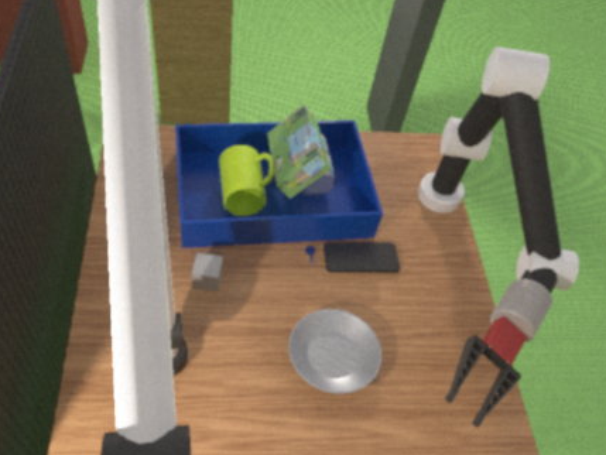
> From where this photo was taken, how far away is the phone at x=360, y=257? Use inches. A rough figure will do. Tell me briefly.
Somewhere near 45 in.
> Distance of the plate at x=335, y=351 relative to the cube at x=206, y=272? Use inches. A rough figure will do. Tell me briefly.
It's about 10 in.
> what's the gap in depth from the spot at pixel x=158, y=208 to the plate at x=335, y=351
Use inches. A rough figure will do. Tell me briefly.
21 in.
> Which one is deeper in the image, the box at x=297, y=151 or the spot at pixel x=125, y=303? Tell me briefly.
The box at x=297, y=151, I'd say.
